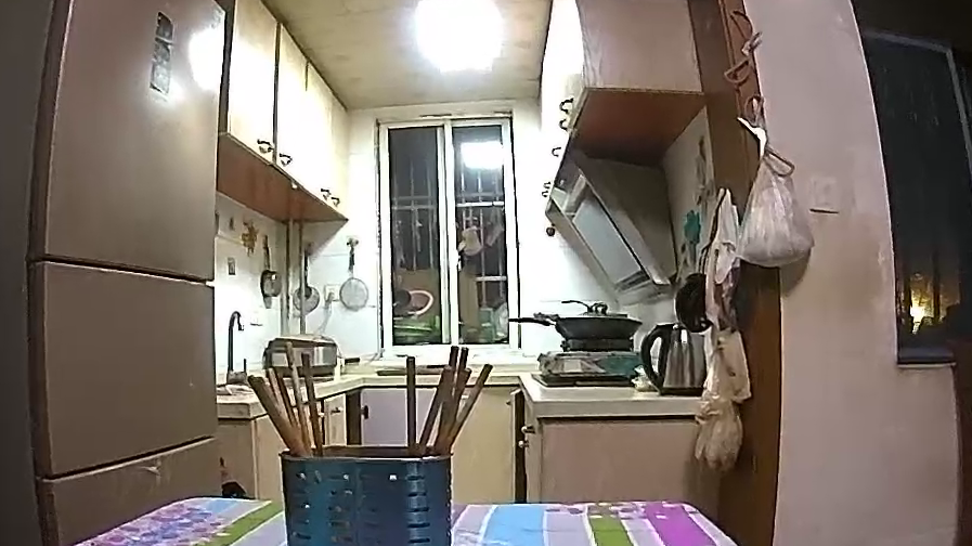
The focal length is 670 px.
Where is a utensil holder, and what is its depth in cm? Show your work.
Location: (365, 516)
Edges: (288, 531), (450, 530)
Size in the image = sqrt((450 - 288)^2 + (531 - 530)^2) = 162 px
True size: about 14.1 cm
Distance from the camera = focal length * true size / size in the image = 670 * 14.1 / 162 = 58.3 cm
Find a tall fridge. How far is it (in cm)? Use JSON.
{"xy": [59, 61], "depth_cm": 93.1}
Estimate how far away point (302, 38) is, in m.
2.725
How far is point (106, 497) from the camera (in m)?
1.073
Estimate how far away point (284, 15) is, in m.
2.493
